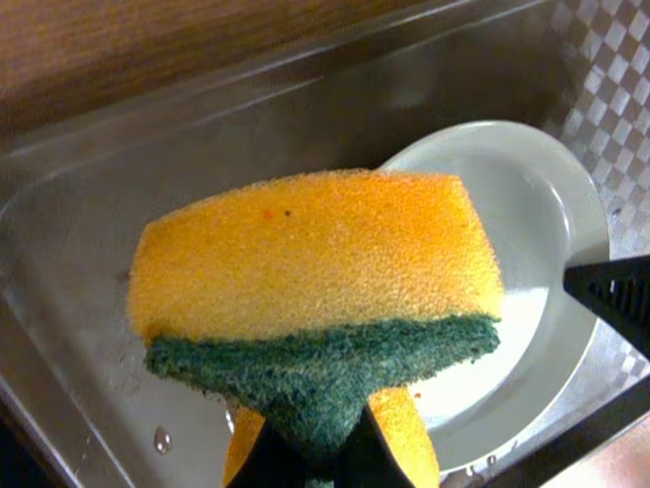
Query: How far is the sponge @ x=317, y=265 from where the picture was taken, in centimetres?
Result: Approx. 7.1 centimetres.
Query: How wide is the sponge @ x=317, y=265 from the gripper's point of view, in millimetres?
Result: Approx. 43 millimetres.
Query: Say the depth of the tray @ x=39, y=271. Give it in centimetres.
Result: Approx. 16.8 centimetres.
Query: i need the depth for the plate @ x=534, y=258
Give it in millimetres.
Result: Approx. 250 millimetres.
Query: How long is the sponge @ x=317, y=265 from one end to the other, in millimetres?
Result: Approx. 64 millimetres.
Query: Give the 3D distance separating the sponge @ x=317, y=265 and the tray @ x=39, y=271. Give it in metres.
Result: Approx. 0.145 metres.
